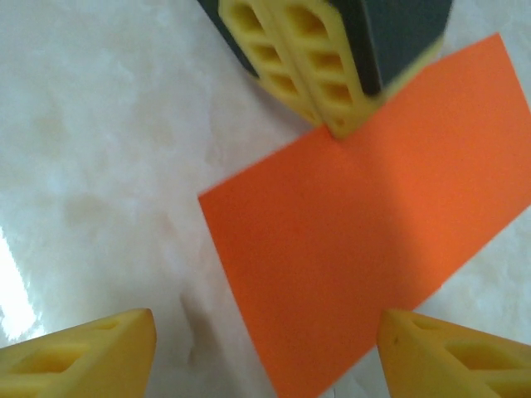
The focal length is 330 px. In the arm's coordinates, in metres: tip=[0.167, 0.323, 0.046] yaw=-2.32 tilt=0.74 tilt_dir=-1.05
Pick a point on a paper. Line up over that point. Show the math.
Paper: pixel (334, 232)
Going straight down, the gripper lands at: (241, 315)
Offset right in the image ≈ 0.032 m
Offset up in the image ≈ 0.031 m
Image right, in the arm's axes = (cos(yaw), sin(yaw)) = (cos(-2.32), sin(-2.32)) = (-0.681, -0.732)
Image up, in the arm's axes = (-sin(yaw), cos(yaw)) = (0.732, -0.681)
Move = offset right × image right + offset up × image up = 0.032 × (-0.681, -0.732) + 0.031 × (0.732, -0.681) = (0.001, -0.045) m
Target = tip + move = (0.167, 0.323) + (0.001, -0.045) = (0.168, 0.278) m
Distance to move = √(0.001² + (-0.045)²) = 0.045 m
Lined up to begin with (within 0.02 m)? 0.045 ≥ 0.02, so no
